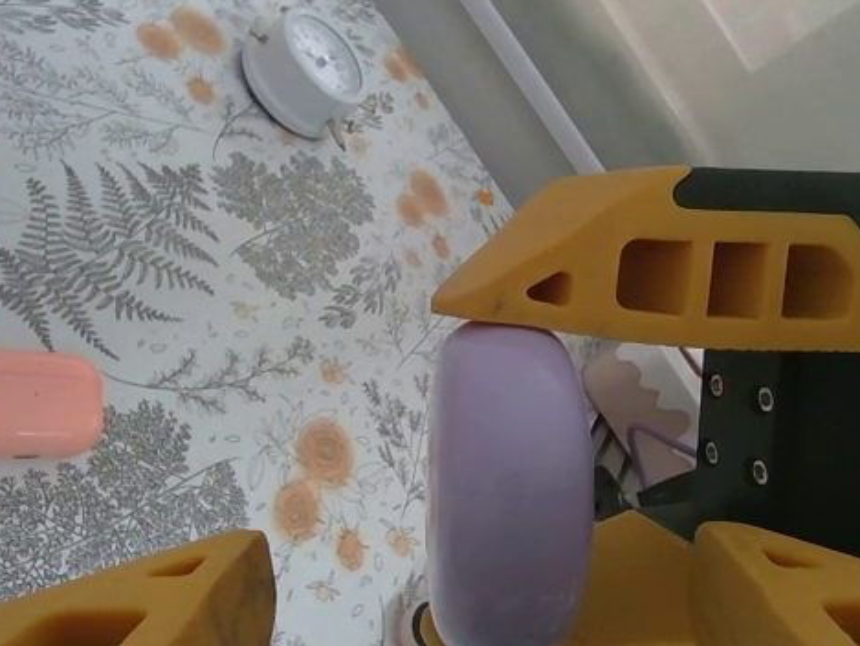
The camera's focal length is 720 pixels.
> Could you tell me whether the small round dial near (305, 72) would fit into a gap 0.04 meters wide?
no
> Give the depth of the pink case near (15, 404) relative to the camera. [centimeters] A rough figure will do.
It's about 28 centimeters away.
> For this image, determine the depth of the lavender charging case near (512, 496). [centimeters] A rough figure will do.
9 centimeters from the camera.
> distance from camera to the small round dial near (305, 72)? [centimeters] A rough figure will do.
Close to 49 centimeters.
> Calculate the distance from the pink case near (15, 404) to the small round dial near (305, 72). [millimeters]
Best guess: 292 millimeters.
